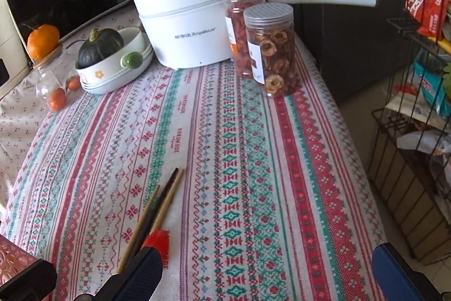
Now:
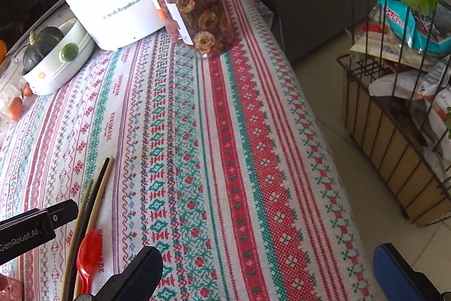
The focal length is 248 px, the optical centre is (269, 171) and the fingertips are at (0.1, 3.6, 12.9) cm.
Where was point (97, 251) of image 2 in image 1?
[162, 249]
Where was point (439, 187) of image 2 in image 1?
[447, 228]
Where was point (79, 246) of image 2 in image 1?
[141, 244]
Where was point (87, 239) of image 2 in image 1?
[152, 238]
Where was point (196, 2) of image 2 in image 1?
[278, 49]
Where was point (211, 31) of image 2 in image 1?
[282, 76]
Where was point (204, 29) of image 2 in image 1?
[277, 72]
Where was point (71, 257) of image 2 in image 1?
[129, 252]
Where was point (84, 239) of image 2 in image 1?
[147, 238]
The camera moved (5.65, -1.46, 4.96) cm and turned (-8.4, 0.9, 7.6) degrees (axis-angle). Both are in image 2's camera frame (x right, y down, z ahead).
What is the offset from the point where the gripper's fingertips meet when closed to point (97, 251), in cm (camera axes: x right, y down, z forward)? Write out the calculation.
Match in image 1: (162, 249)
Lens distortion: too large to triangulate
Estimated depth: about 17.3 cm
Right of the camera: about -15.3 cm
Down from the camera: about 7.1 cm
Offset = (right, down, depth) - fingertips = (-15.3, 7.1, 17.3) - (0.1, 3.6, 12.9) = (-15.4, 3.5, 4.4) cm
Between the fingers? no
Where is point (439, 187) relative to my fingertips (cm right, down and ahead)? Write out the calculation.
Match in image 1: (447, 228)
Lens distortion: too large to triangulate
Estimated depth: about 26.9 cm
Right of the camera: about 22.3 cm
Down from the camera: about 2.2 cm
Offset = (right, down, depth) - fingertips = (22.3, 2.2, 26.9) - (0.1, 3.6, 12.9) = (22.2, -1.4, 14.0) cm
Between the fingers? no
